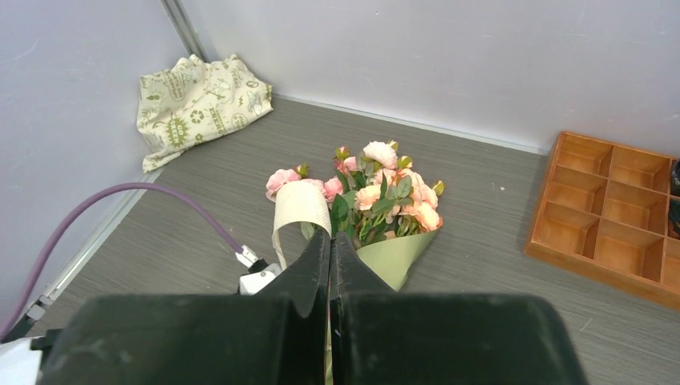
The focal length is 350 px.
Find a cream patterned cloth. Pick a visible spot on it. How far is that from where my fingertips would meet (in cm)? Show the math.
Where the fingertips would meet: pixel (328, 239), depth ~ 14.9 cm
Cream patterned cloth: pixel (204, 99), depth ~ 79.1 cm
Ahead = object depth - fingertip depth = 79.1 - 14.9 = 64.2 cm
Right of the fingertips ~ -29.8 cm
Down from the fingertips ~ -24.0 cm
Distance = sqrt(ahead**2 + right**2 + down**2) = sqrt(64.2**2 + (-29.8)**2 + (-24.0)**2) = 74.7 cm
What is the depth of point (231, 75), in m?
0.819
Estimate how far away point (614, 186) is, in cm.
58.7
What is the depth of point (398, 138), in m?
0.760
